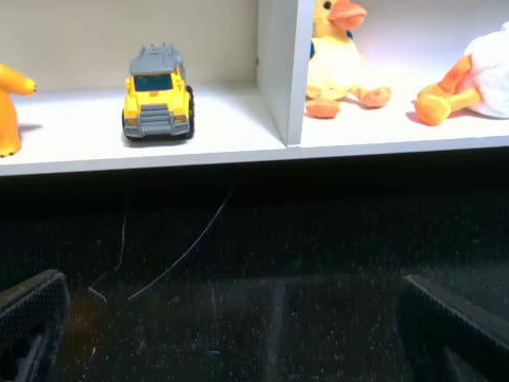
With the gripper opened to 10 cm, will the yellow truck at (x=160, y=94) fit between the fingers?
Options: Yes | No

Yes

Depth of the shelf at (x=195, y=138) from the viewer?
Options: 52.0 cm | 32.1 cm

32.1 cm

